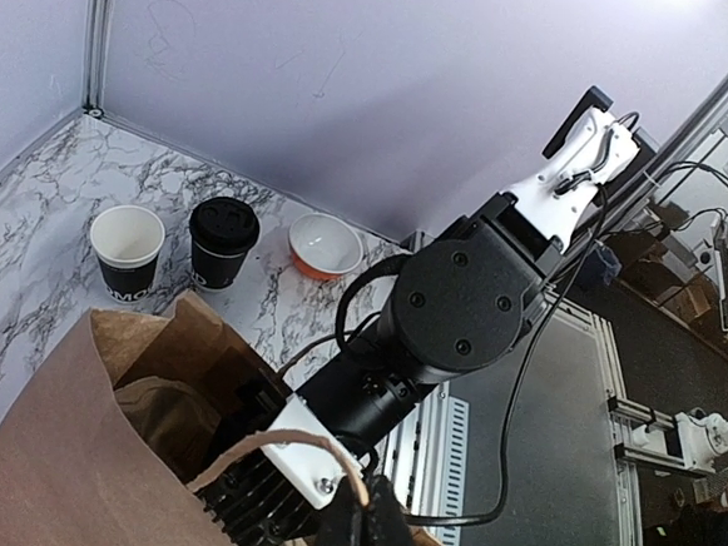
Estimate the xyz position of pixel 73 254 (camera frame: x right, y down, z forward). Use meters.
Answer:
(-0.405, -0.025, 0.495)

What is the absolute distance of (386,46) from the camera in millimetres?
588

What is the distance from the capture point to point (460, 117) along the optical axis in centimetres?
65.0

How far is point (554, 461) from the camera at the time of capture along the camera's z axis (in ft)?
2.044

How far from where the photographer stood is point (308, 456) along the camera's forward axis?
0.156 metres

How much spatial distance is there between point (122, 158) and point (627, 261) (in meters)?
3.213

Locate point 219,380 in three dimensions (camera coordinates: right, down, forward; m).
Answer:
(-0.094, 0.070, 0.259)

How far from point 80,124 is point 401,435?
770 millimetres

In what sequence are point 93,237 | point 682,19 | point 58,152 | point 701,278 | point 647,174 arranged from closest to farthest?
point 93,237 < point 682,19 < point 58,152 < point 647,174 < point 701,278

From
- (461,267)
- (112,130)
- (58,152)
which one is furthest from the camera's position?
(112,130)

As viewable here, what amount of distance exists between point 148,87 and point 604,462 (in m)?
1.127

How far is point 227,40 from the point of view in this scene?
610 mm

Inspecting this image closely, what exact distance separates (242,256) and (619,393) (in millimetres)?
820

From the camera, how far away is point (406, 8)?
1.767 feet

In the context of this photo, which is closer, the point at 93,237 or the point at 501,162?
the point at 93,237

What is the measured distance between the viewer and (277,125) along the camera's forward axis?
28.23 inches

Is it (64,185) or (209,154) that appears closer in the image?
(64,185)

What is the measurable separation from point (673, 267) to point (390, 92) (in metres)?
3.191

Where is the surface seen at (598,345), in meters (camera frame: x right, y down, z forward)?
(0.546, 0.168, 0.876)

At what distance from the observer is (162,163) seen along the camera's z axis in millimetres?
666

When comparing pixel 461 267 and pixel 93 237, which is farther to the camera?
pixel 93 237

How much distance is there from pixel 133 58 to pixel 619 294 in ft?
10.444

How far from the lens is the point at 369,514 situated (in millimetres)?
76
